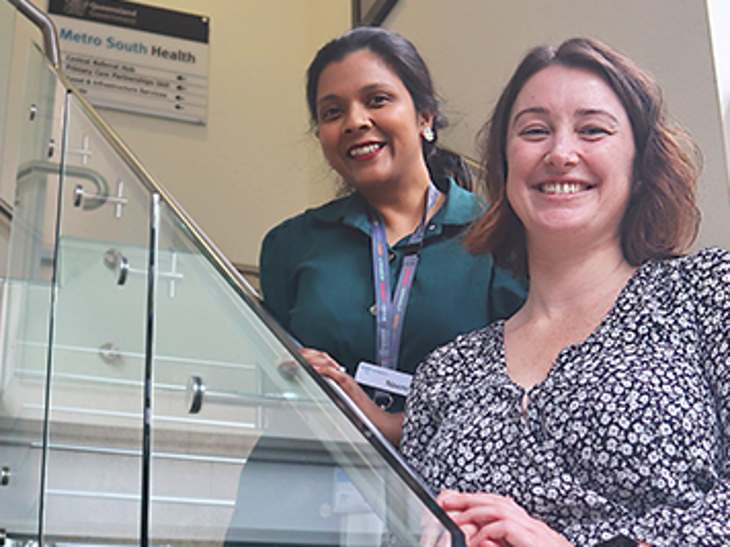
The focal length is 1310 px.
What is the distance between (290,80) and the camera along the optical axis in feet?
22.7

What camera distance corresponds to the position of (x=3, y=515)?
3396 millimetres

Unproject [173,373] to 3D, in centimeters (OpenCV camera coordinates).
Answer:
(-26, 14, 186)

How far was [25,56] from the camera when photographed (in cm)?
442

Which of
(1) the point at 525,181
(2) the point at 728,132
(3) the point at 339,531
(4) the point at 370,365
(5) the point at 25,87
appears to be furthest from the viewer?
(5) the point at 25,87

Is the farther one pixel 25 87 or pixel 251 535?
pixel 25 87

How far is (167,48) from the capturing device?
6.69m

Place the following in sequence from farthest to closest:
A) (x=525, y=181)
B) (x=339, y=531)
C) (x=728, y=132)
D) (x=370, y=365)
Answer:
(x=728, y=132) > (x=370, y=365) > (x=525, y=181) > (x=339, y=531)

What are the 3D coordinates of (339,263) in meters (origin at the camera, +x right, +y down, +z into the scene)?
(-0.04, -0.02, 2.26)

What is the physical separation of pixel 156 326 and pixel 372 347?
38cm

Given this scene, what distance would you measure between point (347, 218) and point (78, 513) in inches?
26.3

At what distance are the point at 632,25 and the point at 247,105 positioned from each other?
10.5ft

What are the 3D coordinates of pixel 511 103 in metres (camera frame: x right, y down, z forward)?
(0.20, -0.23, 1.79)

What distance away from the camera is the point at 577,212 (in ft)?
5.37

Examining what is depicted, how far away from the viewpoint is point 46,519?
8.36 ft

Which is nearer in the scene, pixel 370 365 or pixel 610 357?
pixel 610 357

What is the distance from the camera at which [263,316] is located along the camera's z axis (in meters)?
1.51

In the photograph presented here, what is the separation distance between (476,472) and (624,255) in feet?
1.26

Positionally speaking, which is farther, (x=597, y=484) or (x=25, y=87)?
(x=25, y=87)

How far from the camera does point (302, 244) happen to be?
2.35 meters

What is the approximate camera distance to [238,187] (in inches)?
258

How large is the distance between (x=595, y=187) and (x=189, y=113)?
5119 millimetres

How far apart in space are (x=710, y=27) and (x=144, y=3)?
3917 millimetres
